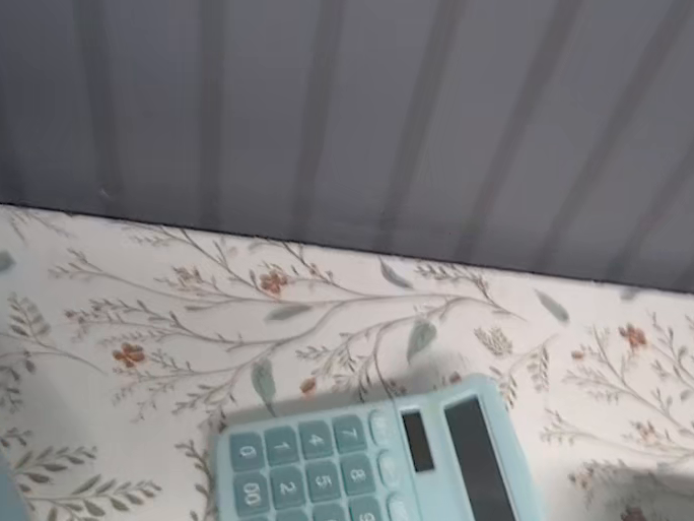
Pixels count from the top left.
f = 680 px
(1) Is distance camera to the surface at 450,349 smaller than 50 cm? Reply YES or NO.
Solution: YES
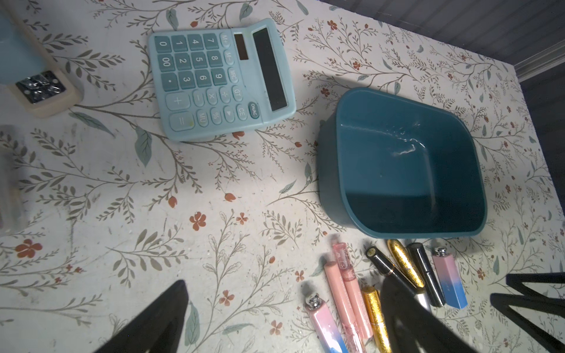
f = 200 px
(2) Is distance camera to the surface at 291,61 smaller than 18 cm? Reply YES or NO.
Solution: NO
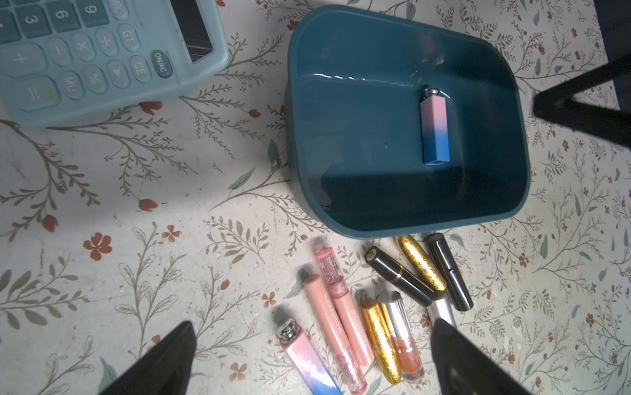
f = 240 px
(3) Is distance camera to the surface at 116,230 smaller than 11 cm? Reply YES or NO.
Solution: NO
